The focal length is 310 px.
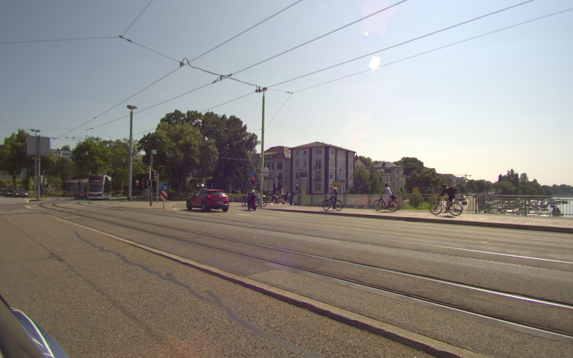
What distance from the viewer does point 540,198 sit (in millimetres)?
16549

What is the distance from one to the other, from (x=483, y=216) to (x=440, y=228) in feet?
16.9

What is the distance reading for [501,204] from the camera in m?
17.7

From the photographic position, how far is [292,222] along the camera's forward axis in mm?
13802

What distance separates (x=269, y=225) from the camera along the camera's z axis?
1148cm

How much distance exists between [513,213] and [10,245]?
71.6 ft

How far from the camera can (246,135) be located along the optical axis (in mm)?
74998

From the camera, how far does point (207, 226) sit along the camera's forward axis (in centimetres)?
1143

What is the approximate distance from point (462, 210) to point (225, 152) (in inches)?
2450

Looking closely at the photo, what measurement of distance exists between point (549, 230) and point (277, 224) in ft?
34.1

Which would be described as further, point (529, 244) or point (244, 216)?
point (244, 216)

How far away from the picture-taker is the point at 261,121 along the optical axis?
93.3ft

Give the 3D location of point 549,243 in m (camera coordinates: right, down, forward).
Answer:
(7.25, 1.74, 8.55)

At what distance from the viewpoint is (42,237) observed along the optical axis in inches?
358

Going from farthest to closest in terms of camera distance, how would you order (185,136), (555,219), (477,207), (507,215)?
(185,136)
(477,207)
(507,215)
(555,219)

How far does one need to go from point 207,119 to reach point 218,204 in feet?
193

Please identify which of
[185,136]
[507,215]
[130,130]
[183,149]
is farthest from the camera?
[185,136]

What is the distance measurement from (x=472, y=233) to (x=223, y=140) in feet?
216

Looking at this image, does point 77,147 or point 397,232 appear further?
point 77,147

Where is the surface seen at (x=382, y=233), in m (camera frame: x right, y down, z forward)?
(3.01, 1.65, 9.73)

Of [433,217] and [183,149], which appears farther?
[183,149]

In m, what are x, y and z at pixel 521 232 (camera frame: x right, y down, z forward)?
(8.54, 1.89, 11.26)

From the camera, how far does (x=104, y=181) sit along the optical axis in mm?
45172
